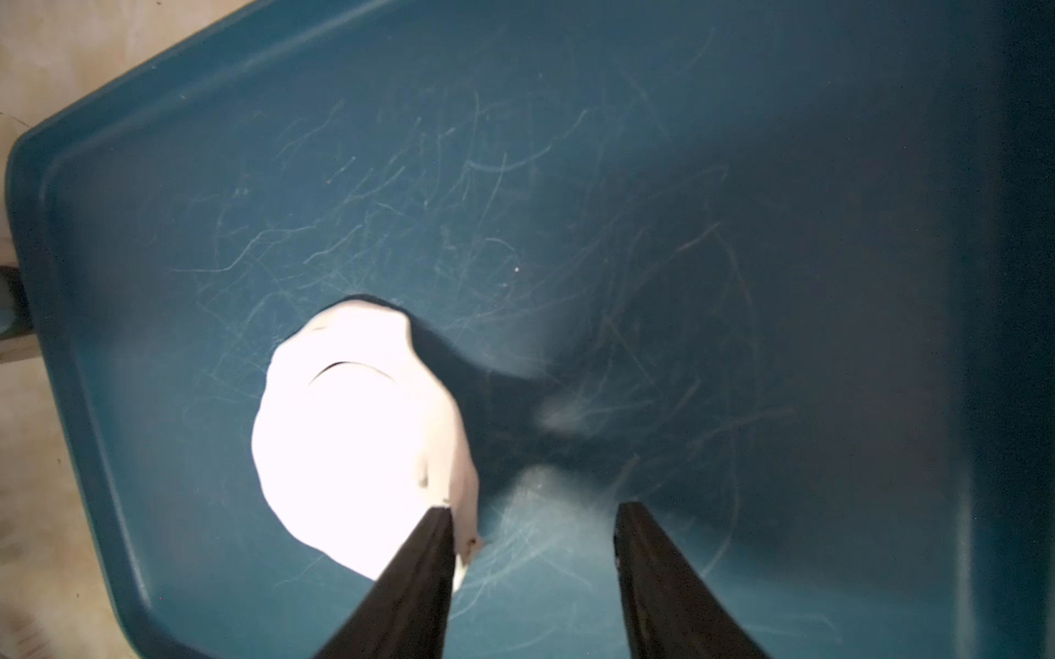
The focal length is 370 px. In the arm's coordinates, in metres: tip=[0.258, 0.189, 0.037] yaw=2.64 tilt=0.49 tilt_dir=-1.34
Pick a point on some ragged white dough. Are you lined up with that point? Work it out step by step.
Ragged white dough: at (360, 447)
Where the gripper would land: (556, 490)
Error right in the image ≈ -0.071 m
Error up in the image ≈ 0.004 m
Image right, in the arm's axes = (cos(yaw), sin(yaw)) = (cos(2.64), sin(2.64)) = (-0.877, 0.481)
Image up, in the arm's axes = (-sin(yaw), cos(yaw)) = (-0.481, -0.877)
Move = error right * image right + error up * image up = -0.071 * (-0.877, 0.481) + 0.004 * (-0.481, -0.877) = (0.060, -0.038) m
Target = tip + move = (0.258, 0.189) + (0.060, -0.038) = (0.318, 0.151) m
Length of the move = sqrt(0.060^2 + (-0.038)^2) = 0.071 m
Lined up (within 0.02 m)? 0.071 >= 0.02, so no
